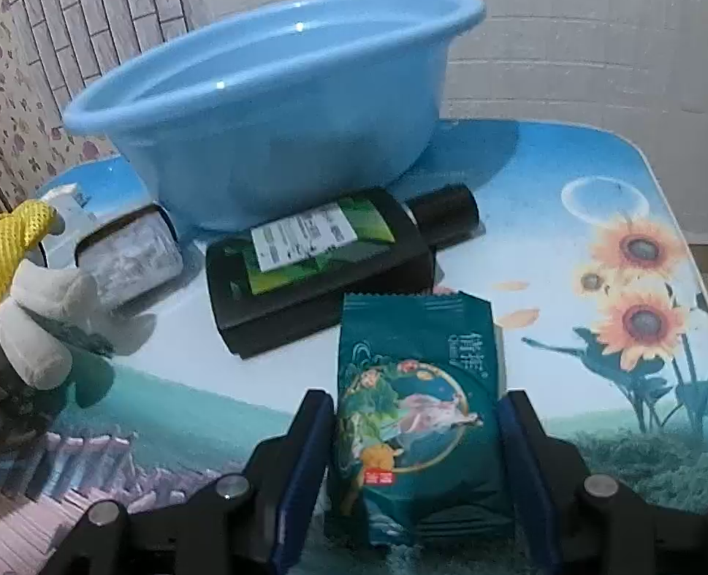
What's the camera's distance to the green label in inches? Don't guess: give "absent" if it isn't shown.
6.8 inches
the depth at the teal snack packet in inches? Don't guess: give "absent" if it isn't shown.
4.8 inches
